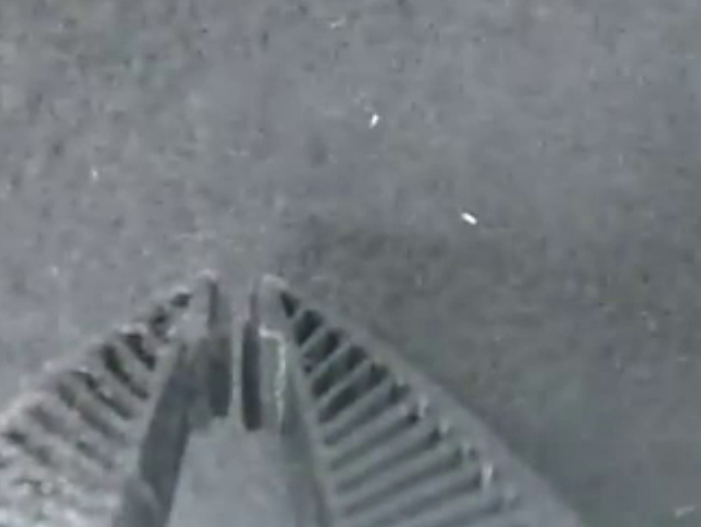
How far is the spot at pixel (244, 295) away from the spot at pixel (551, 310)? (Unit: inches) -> About 1.6 inches.
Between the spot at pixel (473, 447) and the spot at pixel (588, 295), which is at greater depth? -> The spot at pixel (588, 295).
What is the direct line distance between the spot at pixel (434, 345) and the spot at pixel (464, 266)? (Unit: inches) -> About 0.5 inches.
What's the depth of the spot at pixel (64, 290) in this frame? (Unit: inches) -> About 5.5 inches.
